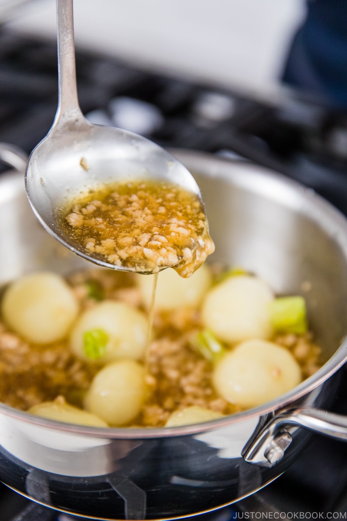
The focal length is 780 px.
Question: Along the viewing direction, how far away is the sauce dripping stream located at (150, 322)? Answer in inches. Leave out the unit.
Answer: 15.5

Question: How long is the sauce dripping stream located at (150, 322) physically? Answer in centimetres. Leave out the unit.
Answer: 5.0

